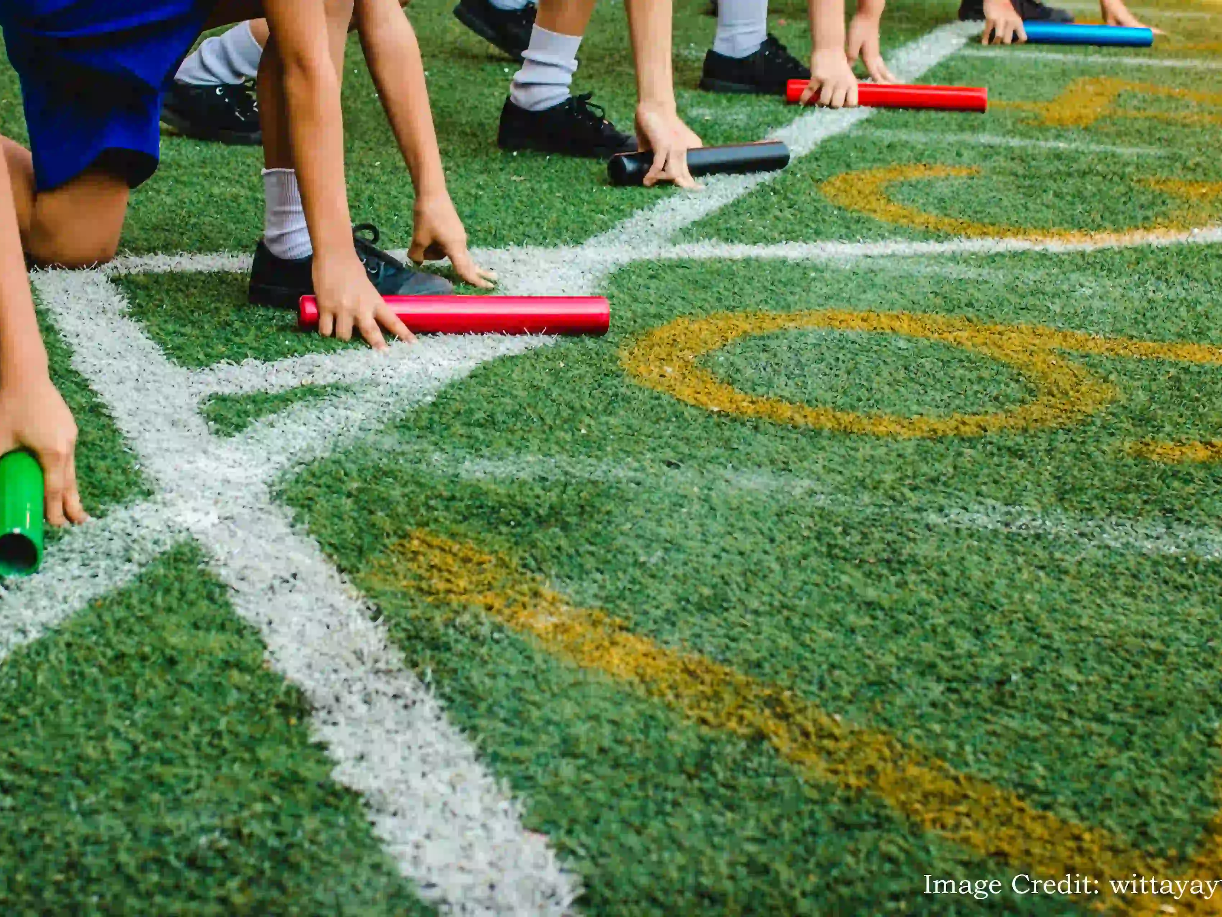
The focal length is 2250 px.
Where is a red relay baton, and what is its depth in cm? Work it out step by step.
Position in the image: (487, 312)
Edges: (298, 312), (610, 316)
Size in the image = √((610 − 298)² + (316 − 312)²) = 312 px
Physical size ≈ 30.7 cm
Depth = focal length × physical size / size in the image = 2250 × 30.7 / 312 = 221.4 cm
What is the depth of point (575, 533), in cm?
175.7
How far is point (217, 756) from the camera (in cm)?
147.8
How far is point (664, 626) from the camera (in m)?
1.630
